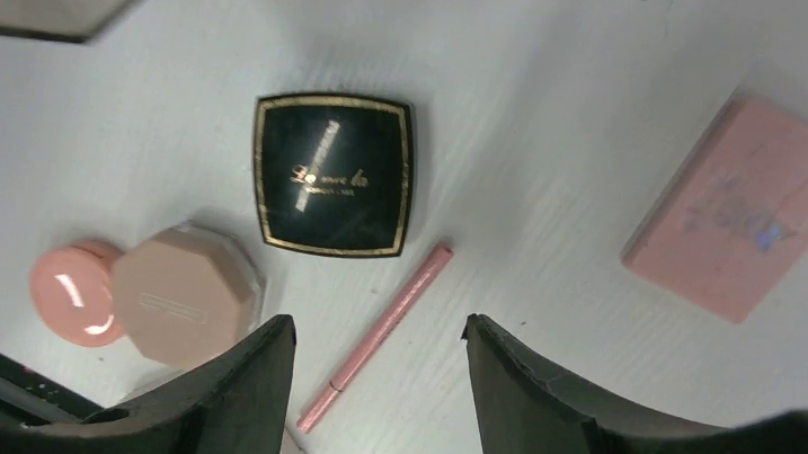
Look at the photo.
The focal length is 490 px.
**Question:** Would rotating the camera to the left push the pink square further from the centre of view?
**Answer:** yes

**Question:** To slip past the pink square without contact, should the gripper travel along the left or right part of the frame?
**Answer:** left

